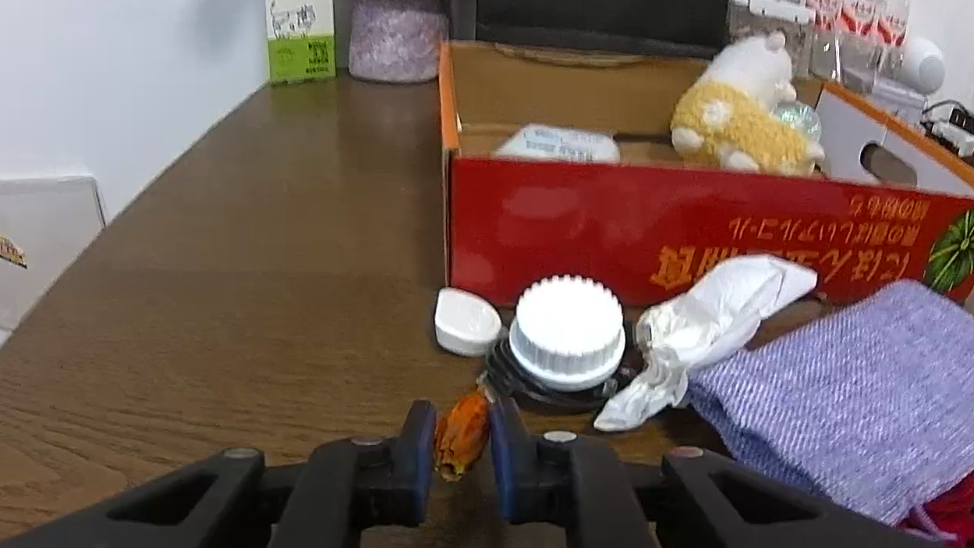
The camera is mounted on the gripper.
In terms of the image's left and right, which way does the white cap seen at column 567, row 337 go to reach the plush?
right
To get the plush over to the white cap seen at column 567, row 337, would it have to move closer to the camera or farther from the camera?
closer
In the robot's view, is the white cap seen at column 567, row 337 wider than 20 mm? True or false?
true
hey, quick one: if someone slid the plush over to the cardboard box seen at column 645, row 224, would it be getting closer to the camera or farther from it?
closer
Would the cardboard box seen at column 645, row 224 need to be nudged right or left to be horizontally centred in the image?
left
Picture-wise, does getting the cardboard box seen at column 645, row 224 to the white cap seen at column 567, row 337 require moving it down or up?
down
